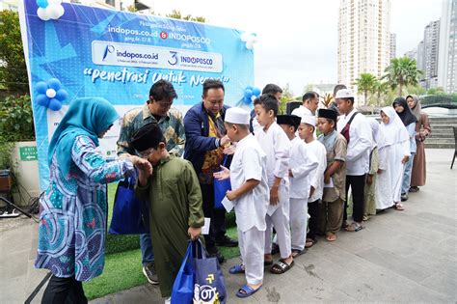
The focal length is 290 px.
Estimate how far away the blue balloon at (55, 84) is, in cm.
468.8
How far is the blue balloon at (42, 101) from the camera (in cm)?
461.3
